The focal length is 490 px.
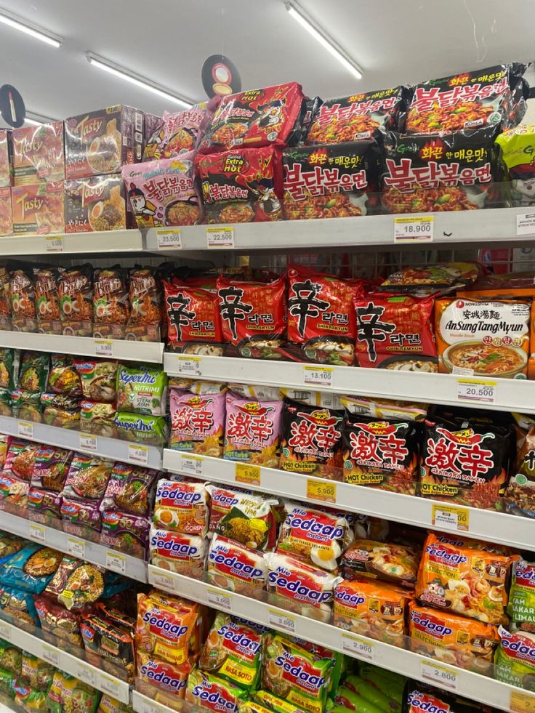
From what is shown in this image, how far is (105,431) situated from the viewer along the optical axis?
1.87m

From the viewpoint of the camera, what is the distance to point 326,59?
4.13m

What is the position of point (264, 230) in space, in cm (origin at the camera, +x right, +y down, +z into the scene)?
(-1, -36, 139)

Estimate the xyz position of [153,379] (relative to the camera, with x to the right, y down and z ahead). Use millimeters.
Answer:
(-399, 79, 1729)

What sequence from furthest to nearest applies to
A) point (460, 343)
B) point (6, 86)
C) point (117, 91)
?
point (117, 91) → point (6, 86) → point (460, 343)

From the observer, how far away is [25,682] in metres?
2.11

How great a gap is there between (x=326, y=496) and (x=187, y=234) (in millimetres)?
883

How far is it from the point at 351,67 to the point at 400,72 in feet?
2.36

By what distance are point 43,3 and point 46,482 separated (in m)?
3.90

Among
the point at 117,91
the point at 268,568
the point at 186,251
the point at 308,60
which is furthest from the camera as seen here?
the point at 117,91

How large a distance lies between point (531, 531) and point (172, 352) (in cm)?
115

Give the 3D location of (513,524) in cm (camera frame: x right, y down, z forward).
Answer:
(57, 39, 115)

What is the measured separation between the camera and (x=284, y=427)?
4.96 feet

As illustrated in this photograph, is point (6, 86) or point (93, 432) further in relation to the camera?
point (6, 86)

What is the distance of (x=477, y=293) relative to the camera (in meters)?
1.25

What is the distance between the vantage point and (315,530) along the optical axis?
1444mm

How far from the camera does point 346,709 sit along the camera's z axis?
1.47 m

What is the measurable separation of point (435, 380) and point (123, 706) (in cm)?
169

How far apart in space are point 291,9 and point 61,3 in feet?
6.01

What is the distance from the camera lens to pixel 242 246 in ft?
4.68

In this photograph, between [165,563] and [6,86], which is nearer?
[165,563]

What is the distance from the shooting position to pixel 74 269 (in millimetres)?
1944

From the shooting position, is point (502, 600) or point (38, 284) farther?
point (38, 284)
